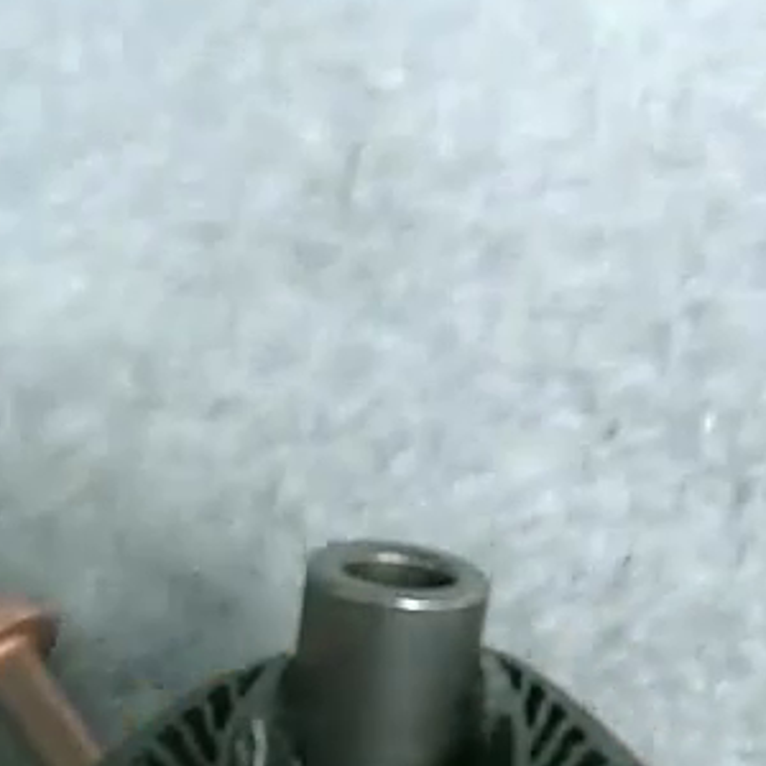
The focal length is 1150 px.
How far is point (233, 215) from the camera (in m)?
0.260
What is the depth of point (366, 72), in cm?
29.4
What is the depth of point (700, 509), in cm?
21.9
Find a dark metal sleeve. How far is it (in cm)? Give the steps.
Pixel: (384, 675)
Opposite edges: (282, 721), (461, 751)
Size in the image = √((461 − 282)² + (751 − 721)²) = 181 px
True size ≈ 1.9 cm
Distance from the camera = focal length × true size / size in the image = 1150 × 1.9 / 181 = 12.1 cm
